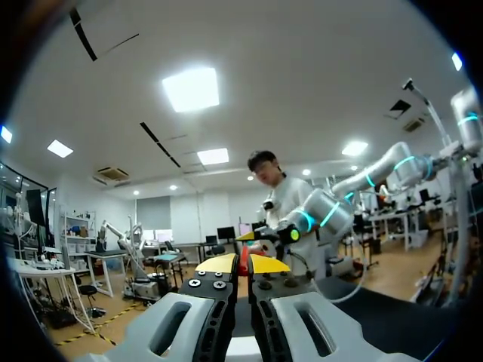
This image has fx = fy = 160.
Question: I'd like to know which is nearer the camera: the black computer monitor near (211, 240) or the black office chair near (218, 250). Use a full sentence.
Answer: Depth-wise, of the black computer monitor near (211, 240) and the black office chair near (218, 250), the nearer is the black office chair.

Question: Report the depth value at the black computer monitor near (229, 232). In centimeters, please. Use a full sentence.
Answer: From the viewpoint of this photo, the black computer monitor near (229, 232) is 431.1 centimeters away.

